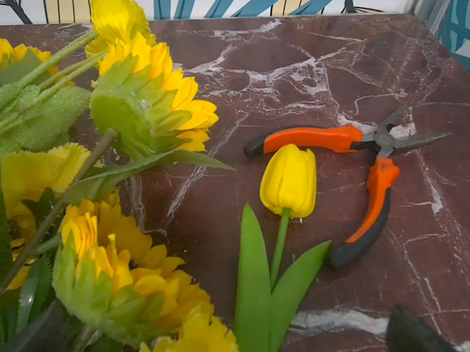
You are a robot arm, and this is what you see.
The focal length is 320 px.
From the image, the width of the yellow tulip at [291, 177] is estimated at 3 cm.
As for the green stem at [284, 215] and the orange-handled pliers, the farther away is the orange-handled pliers.
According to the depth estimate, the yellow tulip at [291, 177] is 21 cm from the camera.
